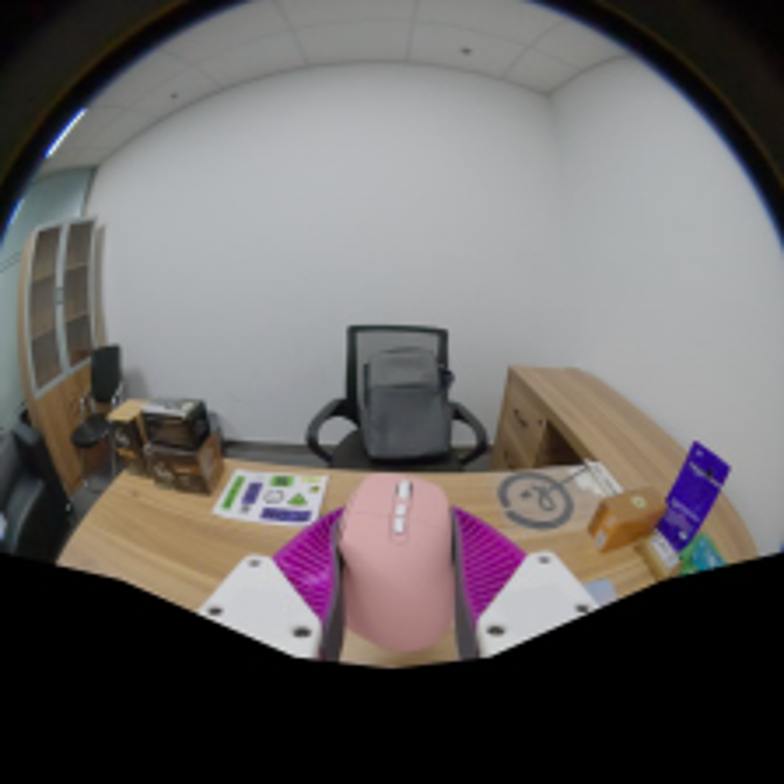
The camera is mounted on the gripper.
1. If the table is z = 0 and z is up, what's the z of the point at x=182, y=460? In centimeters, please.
7.9 centimeters
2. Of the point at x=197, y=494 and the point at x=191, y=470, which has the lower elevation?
The point at x=197, y=494
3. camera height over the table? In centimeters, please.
38.5 centimeters
